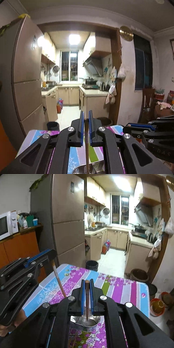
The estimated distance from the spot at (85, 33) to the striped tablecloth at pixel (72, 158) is 2.46 m.
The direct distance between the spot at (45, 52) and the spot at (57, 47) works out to 1.40 m.
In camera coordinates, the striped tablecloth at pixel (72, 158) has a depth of 0.31 m.
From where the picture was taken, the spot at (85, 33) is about 1.92 m away.
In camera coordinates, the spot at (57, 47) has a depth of 2.93 m.
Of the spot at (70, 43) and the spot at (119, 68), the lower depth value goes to the spot at (119, 68).
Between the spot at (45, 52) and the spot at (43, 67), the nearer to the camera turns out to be the spot at (45, 52).
